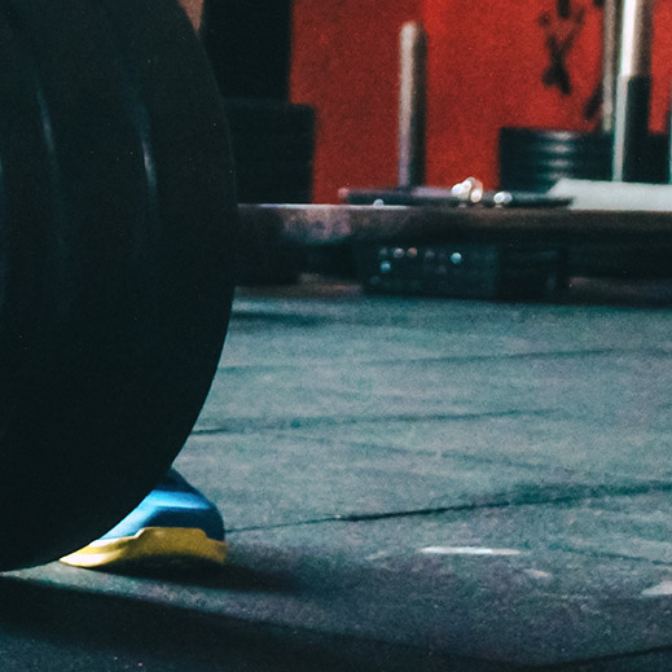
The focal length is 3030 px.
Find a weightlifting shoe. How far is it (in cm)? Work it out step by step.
Pixel: (161, 534)
Edges: (62, 561), (220, 515)
Size in the image = √((220 - 62)² + (561 - 515)²) = 165 px
Real size ≈ 11.0 cm
Distance = focal length · real size / size in the image = 3030 · 11.0 / 165 = 202.0 cm
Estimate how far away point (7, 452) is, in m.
1.864
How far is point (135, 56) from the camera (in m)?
1.923
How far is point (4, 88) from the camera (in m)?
1.848
